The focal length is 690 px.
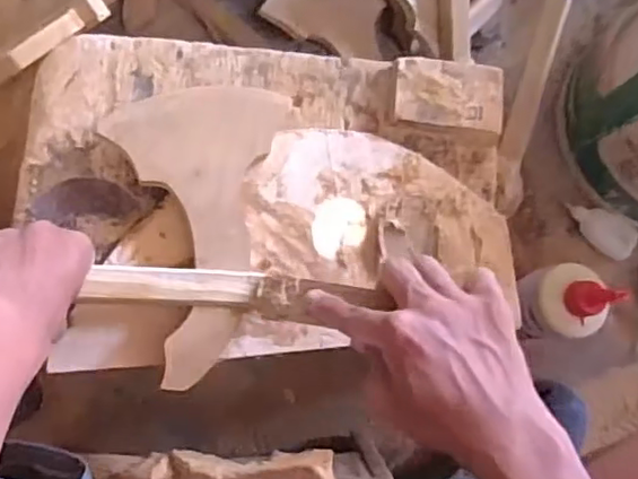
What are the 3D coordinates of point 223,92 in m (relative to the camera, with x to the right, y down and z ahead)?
(-0.077, -0.118, 0.549)

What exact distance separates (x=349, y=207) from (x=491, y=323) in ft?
0.58

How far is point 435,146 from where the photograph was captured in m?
0.60

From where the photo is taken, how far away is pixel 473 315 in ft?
1.42

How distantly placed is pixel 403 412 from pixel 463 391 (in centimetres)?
4.1

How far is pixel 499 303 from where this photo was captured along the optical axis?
0.45 m

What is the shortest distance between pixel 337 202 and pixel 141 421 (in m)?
0.33

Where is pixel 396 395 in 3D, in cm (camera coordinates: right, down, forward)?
(4.7, 9.4, 42.0)

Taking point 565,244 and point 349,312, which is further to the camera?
point 565,244

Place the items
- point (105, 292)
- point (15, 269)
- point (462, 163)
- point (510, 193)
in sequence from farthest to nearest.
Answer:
1. point (510, 193)
2. point (462, 163)
3. point (105, 292)
4. point (15, 269)

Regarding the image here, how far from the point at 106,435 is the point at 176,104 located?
36.8 centimetres

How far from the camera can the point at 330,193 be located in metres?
0.57

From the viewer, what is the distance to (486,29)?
0.84 meters

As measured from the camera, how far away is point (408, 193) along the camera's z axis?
580 mm

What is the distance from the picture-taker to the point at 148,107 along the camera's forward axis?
535 mm

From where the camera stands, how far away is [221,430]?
720 mm

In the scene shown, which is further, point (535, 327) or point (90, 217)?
point (535, 327)

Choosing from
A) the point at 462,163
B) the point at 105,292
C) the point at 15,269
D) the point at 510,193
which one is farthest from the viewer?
the point at 510,193

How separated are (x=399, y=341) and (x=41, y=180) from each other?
1.025ft

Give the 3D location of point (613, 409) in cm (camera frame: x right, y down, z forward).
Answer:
(34.2, 19.7, 82.5)

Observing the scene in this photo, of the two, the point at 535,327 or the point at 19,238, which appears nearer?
the point at 19,238

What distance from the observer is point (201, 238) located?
0.52 meters

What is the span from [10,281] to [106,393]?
1.088 feet
